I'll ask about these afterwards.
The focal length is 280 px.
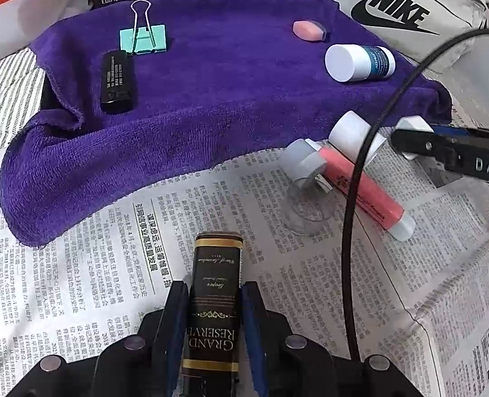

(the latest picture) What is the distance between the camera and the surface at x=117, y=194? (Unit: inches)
5.4 inches
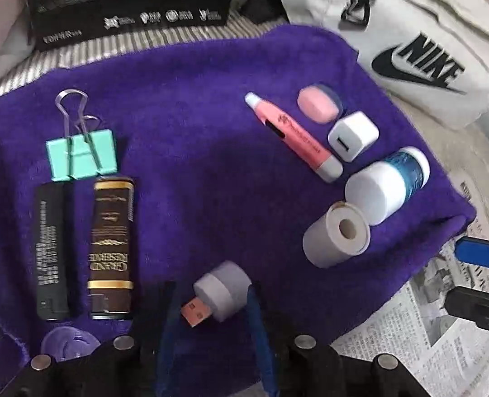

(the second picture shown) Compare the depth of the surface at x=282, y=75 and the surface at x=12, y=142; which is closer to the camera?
the surface at x=12, y=142
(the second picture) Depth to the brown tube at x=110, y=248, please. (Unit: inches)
4.9 inches
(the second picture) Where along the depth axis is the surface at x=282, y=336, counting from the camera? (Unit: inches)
3.2 inches
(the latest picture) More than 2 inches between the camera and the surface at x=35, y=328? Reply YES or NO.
YES
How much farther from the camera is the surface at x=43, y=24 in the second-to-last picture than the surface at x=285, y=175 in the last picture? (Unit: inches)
1.3 inches
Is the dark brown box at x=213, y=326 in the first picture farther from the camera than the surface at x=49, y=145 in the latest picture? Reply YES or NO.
NO
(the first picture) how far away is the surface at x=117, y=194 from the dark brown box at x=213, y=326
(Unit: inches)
3.4 inches
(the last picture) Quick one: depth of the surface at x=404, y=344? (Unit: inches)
6.0 inches
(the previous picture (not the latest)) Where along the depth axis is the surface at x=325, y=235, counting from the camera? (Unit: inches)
5.9 inches
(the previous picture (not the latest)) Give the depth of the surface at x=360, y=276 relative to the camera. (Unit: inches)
5.5 inches
